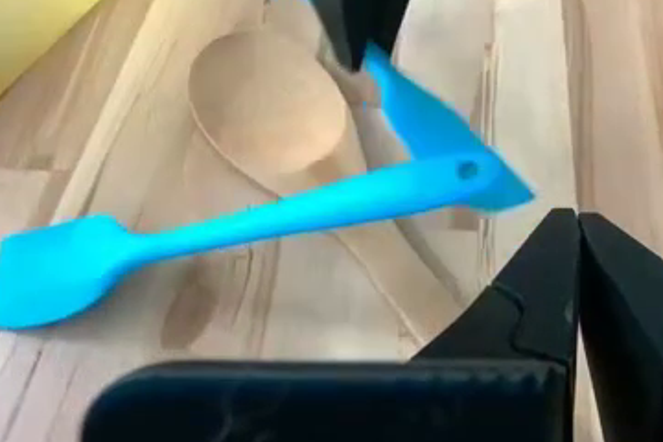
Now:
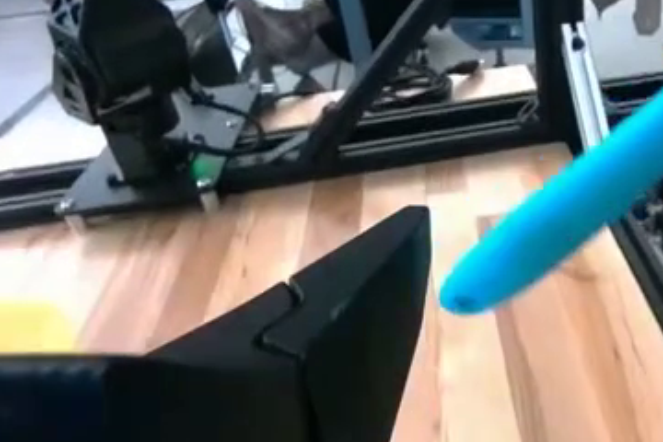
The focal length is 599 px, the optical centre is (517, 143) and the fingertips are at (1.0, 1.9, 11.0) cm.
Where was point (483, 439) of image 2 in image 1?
[532, 65]
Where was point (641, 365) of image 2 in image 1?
out of view
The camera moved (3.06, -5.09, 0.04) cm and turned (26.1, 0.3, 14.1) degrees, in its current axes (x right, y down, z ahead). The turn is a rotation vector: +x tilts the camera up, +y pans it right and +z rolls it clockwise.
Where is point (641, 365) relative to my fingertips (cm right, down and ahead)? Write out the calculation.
Same point in image 1: out of view, so can't triangulate
Depth by eye ≈ 33.2 cm
Right of the camera = (x - centre x) × depth / focal length = (641 - 517) × 33.2 / 599 = 6.9 cm
Down from the camera = (y - centre y) × depth / focal length = (365 - 143) × 33.2 / 599 = 12.3 cm
Offset = (right, down, depth) - fingertips = (6.9, 12.3, 33.2) - (1.0, 1.9, 11.0) = (5.9, 10.4, 22.2) cm
Between the fingers? no
